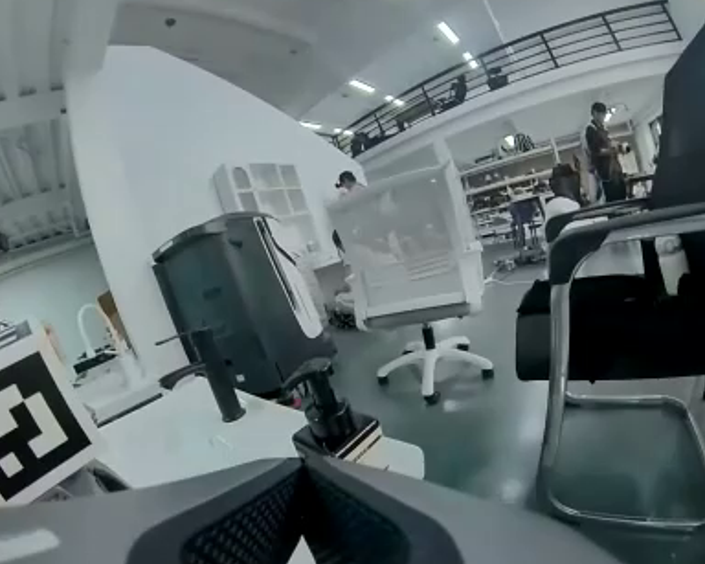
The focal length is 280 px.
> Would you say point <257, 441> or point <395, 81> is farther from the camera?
Point <395, 81>
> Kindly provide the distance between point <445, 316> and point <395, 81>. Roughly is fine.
Approximately 6.4 metres
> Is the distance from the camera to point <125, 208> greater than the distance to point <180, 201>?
No
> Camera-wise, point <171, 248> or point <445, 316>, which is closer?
Point <445, 316>
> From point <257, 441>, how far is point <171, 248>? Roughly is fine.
Approximately 1.2 metres
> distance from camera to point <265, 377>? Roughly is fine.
Approximately 1.2 metres
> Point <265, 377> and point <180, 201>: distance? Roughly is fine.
Approximately 1.8 metres
